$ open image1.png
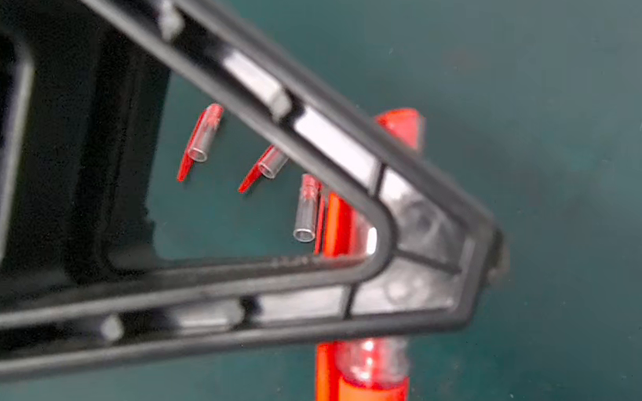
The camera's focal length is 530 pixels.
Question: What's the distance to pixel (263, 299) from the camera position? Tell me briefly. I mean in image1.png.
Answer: Around 7.7 centimetres.

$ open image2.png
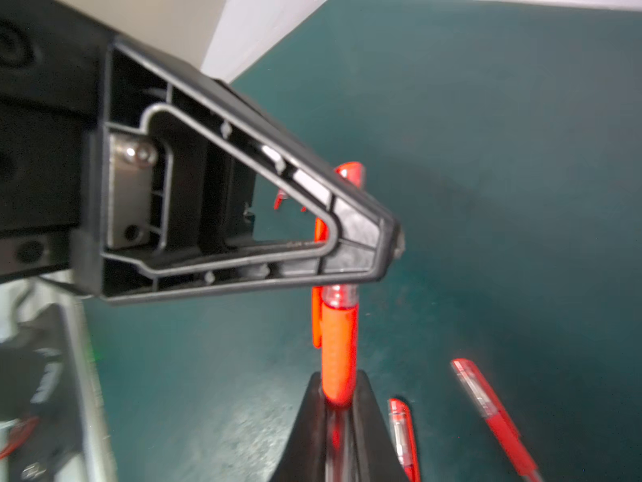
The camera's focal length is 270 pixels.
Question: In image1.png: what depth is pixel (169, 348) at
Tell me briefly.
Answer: Somewhere near 7.5 centimetres.

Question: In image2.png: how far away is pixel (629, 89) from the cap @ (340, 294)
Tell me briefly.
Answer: 40.2 centimetres or so.

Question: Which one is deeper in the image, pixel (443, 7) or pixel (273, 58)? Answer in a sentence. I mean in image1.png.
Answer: Pixel (443, 7) sits farther back.

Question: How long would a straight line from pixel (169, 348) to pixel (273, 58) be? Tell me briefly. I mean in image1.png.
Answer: Somewhere around 4.0 centimetres.

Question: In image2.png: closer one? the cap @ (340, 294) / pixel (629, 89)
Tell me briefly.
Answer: The cap @ (340, 294), it seems.

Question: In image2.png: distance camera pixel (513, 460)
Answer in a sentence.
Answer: The depth is 16.5 centimetres.

